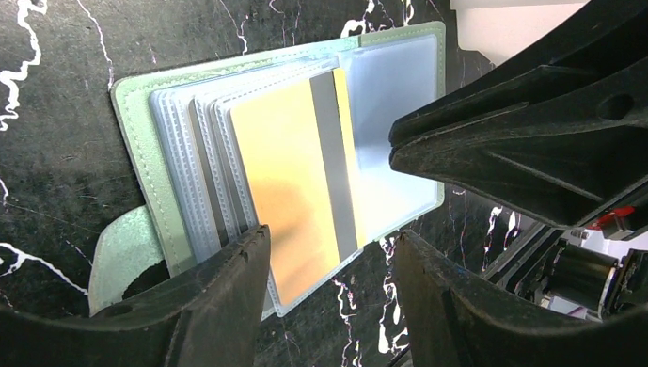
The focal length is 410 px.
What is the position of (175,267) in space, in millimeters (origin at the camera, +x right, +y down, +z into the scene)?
(-52, 30, 144)

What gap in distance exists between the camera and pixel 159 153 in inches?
5.26

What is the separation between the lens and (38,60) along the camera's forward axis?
4.29 inches

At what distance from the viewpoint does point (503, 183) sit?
16.2 centimetres

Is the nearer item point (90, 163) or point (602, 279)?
point (90, 163)

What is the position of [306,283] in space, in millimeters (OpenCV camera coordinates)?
(-8, 43, 175)

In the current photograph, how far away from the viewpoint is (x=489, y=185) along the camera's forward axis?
163mm

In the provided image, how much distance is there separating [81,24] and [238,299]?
0.283 feet

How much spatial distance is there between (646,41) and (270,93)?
4.95 inches

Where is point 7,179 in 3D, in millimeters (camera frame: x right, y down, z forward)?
(-85, -1, 110)

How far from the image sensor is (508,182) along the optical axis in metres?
0.162

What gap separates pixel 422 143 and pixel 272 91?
6.0cm

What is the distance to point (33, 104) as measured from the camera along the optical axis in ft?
0.362

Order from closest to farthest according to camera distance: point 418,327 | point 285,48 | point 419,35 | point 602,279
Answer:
point 418,327 < point 285,48 < point 419,35 < point 602,279

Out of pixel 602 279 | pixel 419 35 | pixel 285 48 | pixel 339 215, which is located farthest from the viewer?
pixel 602 279

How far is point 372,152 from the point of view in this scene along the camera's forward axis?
193mm

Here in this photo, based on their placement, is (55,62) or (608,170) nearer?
(55,62)

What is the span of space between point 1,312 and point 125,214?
102 mm

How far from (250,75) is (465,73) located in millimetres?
156

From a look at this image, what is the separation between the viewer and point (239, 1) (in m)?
0.142

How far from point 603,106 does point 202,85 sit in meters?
0.124

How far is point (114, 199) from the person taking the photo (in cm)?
13.0

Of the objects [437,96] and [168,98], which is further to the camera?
[437,96]
